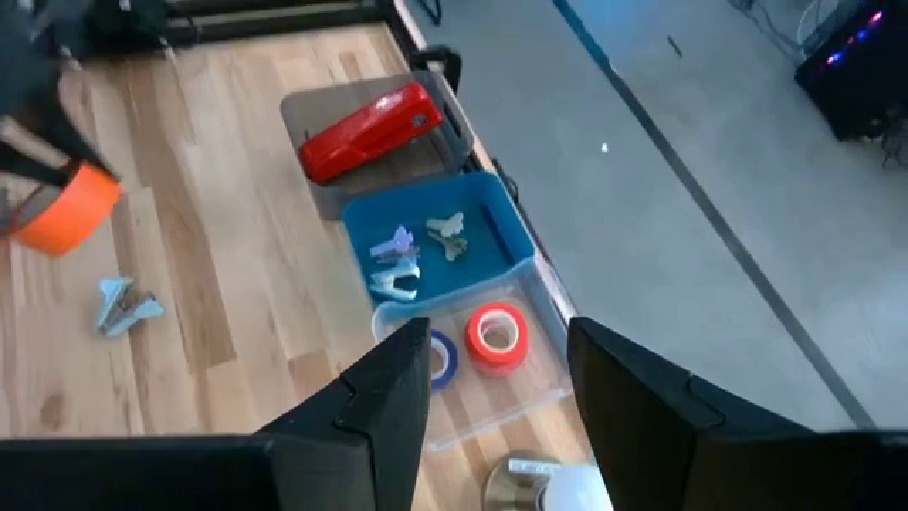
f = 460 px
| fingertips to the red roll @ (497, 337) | 0.383 m |
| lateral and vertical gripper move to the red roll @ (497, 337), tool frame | right 0.025 m, down 0.196 m |
